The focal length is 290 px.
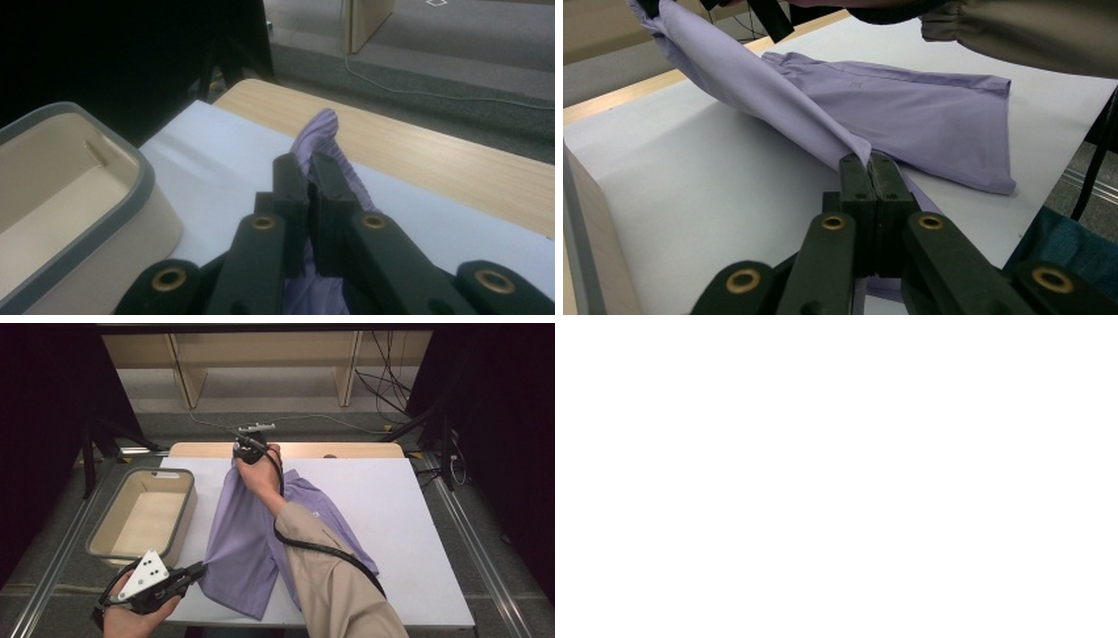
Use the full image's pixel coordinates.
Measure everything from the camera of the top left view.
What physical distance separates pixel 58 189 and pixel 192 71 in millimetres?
1020

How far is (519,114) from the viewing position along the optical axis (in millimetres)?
1170

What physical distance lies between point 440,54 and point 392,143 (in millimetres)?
1497

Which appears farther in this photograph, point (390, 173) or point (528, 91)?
point (528, 91)

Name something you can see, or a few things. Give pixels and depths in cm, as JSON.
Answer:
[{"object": "bin", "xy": [140, 173], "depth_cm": 20.1}]

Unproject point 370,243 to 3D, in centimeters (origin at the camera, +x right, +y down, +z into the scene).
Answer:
(2.0, 1.9, 6.2)

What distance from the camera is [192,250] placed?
25.5 cm

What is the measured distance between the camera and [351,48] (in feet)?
5.32

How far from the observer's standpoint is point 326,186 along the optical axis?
0.08m

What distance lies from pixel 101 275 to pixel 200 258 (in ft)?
0.25

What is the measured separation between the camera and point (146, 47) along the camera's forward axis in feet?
3.44

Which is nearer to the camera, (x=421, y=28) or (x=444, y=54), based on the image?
(x=444, y=54)

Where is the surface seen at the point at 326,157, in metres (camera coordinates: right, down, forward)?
(0.018, 0.000, 0.106)

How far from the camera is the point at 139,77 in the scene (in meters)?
1.08

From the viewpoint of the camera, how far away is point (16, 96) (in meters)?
0.81

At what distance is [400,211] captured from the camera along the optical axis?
248 mm

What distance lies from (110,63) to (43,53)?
0.18 meters

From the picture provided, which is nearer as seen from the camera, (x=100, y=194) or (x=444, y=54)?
(x=100, y=194)
